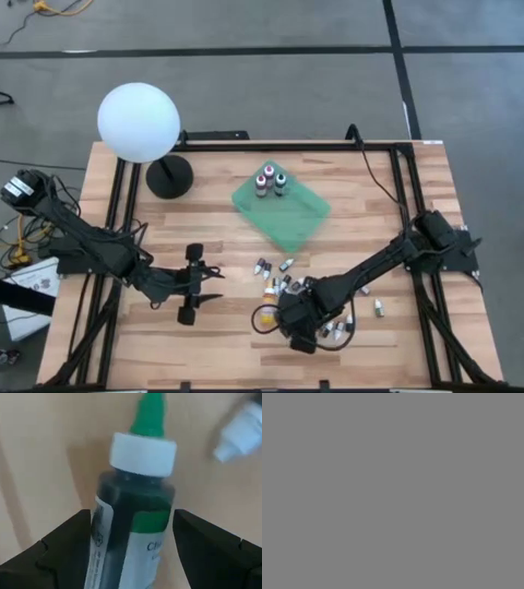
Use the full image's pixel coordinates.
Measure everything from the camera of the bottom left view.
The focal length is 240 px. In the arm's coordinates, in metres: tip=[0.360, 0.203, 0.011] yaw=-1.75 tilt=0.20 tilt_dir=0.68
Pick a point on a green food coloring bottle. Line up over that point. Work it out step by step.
Green food coloring bottle: at (131, 520)
Where the gripper would land: (132, 517)
Gap right in the image ≈ -0.001 m
Gap up in the image ≈ 0.004 m
Image right, in the arm's axes = (cos(yaw), sin(yaw)) = (cos(-1.75), sin(-1.75)) = (-0.178, -0.984)
Image up, in the arm's axes = (-sin(yaw), cos(yaw)) = (0.984, -0.178)
Move = gap right × image right + gap up × image up = -0.001 × (-0.178, -0.984) + 0.004 × (0.984, -0.178) = (0.004, 0.000) m
New position = tip + move = (0.360, 0.203) + (0.004, 0.000) = (0.364, 0.203) m
Distance to move = √(0.004² + 0.000²) = 0.004 m
Lined up before the move (within 0.02 m)? 0.004 < 0.02, so yes
